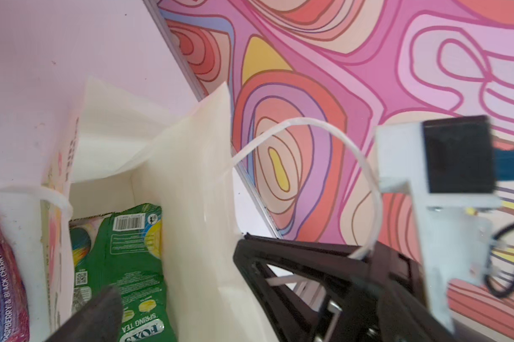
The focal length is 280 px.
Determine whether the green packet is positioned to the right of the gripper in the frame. No.
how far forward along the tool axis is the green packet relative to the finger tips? 16.0 cm.
